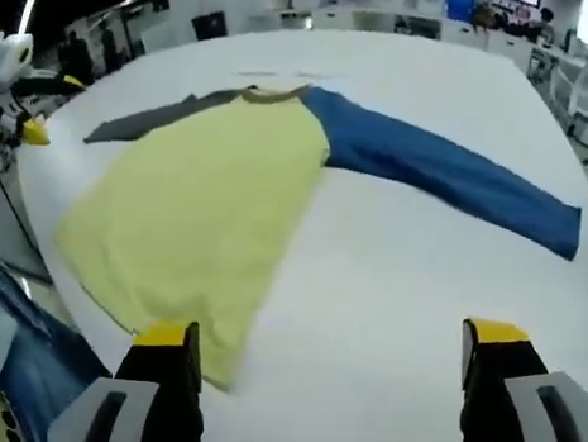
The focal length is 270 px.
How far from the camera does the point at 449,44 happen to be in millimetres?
676

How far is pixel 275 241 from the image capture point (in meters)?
0.221

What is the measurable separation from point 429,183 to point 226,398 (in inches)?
10.09

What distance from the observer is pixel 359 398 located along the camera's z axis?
13.5 cm

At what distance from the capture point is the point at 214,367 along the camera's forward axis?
0.510 ft

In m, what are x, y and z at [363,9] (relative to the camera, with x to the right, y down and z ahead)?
(0.538, -1.833, 1.731)

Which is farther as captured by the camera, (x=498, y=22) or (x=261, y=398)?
(x=498, y=22)

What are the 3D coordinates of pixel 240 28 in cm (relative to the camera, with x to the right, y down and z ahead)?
(-67.9, -213.2, 241.0)

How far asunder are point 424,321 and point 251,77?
58.7 centimetres

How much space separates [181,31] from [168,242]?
91.39 inches

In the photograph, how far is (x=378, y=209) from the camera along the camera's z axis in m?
0.233

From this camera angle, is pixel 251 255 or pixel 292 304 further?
pixel 251 255

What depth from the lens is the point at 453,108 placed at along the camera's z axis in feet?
1.148

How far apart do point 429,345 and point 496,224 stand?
0.139 m

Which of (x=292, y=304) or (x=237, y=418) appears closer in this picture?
(x=237, y=418)

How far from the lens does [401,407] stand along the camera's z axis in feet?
0.409

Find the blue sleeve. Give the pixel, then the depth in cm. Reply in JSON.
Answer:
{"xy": [443, 167], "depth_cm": 25.1}

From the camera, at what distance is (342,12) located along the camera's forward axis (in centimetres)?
178.5
